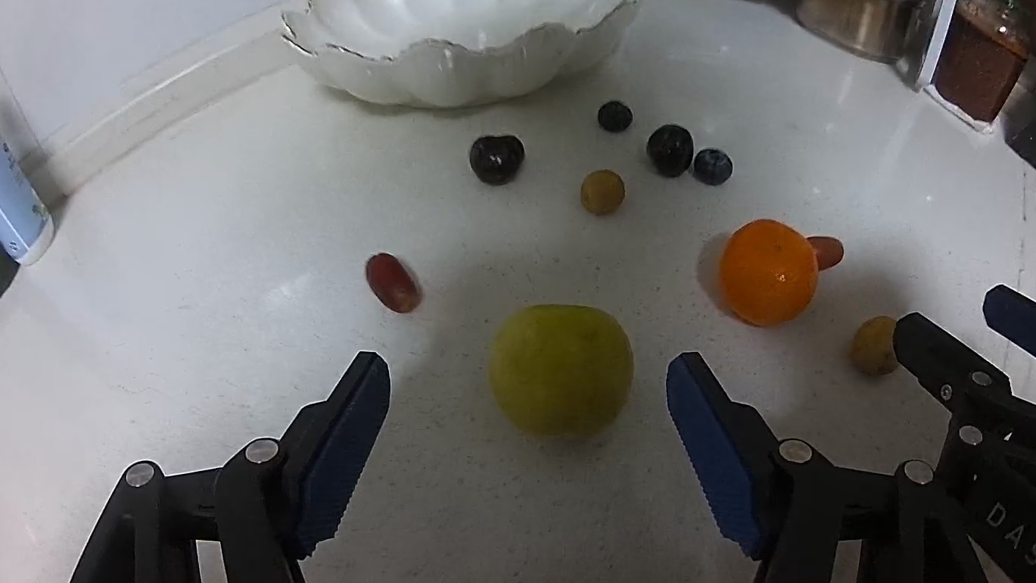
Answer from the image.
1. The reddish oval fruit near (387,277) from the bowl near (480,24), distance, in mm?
~299mm.
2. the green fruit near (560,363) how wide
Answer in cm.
~4.6cm.
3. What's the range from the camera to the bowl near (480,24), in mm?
~404mm.
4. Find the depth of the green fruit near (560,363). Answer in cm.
~13.5cm.
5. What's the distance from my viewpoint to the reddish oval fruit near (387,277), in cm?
~19.7cm.
